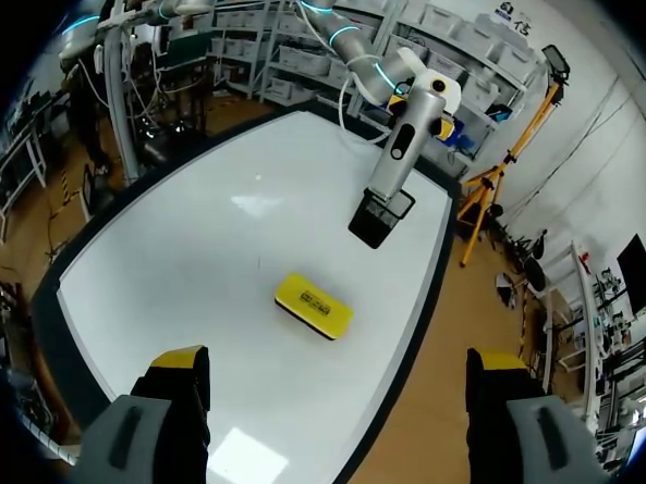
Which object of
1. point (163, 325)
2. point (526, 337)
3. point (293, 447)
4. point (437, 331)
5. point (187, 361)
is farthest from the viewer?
point (526, 337)

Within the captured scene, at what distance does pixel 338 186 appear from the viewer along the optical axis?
1.667 feet

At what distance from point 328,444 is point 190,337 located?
24.0cm

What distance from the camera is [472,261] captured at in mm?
1658

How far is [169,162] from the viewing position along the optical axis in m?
0.442

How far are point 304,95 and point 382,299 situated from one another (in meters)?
2.373

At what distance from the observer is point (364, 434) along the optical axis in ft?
0.767

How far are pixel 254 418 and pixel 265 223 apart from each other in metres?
0.315

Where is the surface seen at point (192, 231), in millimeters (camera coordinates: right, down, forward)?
(-231, -21, 358)

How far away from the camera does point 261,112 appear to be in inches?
85.30

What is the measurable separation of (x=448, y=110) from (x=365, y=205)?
8.75 inches

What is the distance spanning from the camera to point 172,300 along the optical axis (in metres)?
0.284

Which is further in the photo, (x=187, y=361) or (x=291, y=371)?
(x=291, y=371)

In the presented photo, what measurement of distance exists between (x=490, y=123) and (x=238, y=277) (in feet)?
6.233

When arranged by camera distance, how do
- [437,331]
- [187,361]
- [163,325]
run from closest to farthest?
1. [187,361]
2. [163,325]
3. [437,331]

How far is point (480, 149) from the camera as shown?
1576 millimetres

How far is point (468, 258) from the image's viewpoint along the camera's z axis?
1664 millimetres

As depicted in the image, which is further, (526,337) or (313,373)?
(526,337)

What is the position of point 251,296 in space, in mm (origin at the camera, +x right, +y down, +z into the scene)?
(-107, 79, 322)

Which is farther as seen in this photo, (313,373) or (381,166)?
(381,166)

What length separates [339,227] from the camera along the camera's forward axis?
436 millimetres

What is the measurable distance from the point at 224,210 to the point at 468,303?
1.674 metres

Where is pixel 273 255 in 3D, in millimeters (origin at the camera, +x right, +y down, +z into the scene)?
(-80, 21, 370)
